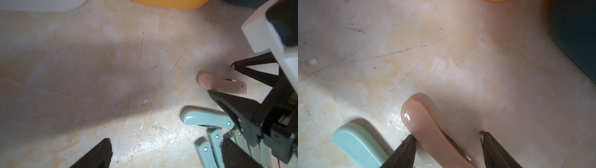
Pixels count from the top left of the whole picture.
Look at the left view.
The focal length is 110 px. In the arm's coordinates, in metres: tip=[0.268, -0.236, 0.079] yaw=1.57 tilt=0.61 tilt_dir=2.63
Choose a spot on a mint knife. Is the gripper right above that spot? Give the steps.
Mint knife: at (205, 119)
Going straight down, the gripper lands at: (149, 120)
Gap right in the picture ≈ 0.088 m
Gap up in the picture ≈ -0.005 m
Picture right, in the arm's axes = (cos(yaw), sin(yaw)) = (cos(1.57), sin(1.57)) = (0.001, 1.000)
Picture up, in the arm's axes = (-sin(yaw), cos(yaw)) = (-1.000, 0.001)
Move = gap right × picture right + gap up × picture up = 0.088 × (0.001, 1.000) + (-0.005) × (-1.000, 0.001) = (0.005, 0.088) m
Goal = tip + move = (0.268, -0.236) + (0.005, 0.088) = (0.273, -0.148) m
Length of the move = √(0.005² + 0.088²) = 0.088 m
Lined up (within 0.02 m)? 0.088 ≥ 0.02, so no
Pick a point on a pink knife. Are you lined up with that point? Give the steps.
Pink knife: at (218, 83)
Going straight down, the gripper lands at: (149, 120)
Gap right in the picture ≈ 0.113 m
Gap up in the picture ≈ 0.048 m
Picture right, in the arm's axes = (cos(yaw), sin(yaw)) = (cos(1.57), sin(1.57)) = (0.001, 1.000)
Picture up, in the arm's axes = (-sin(yaw), cos(yaw)) = (-1.000, 0.001)
Move = gap right × picture right + gap up × picture up = 0.113 × (0.001, 1.000) + 0.048 × (-1.000, 0.001) = (-0.048, 0.113) m
Goal = tip + move = (0.268, -0.236) + (-0.048, 0.113) = (0.220, -0.123) m
Length of the move = √((-0.048)² + 0.113²) = 0.123 m
Lined up (within 0.02 m)? 0.123 ≥ 0.02, so no
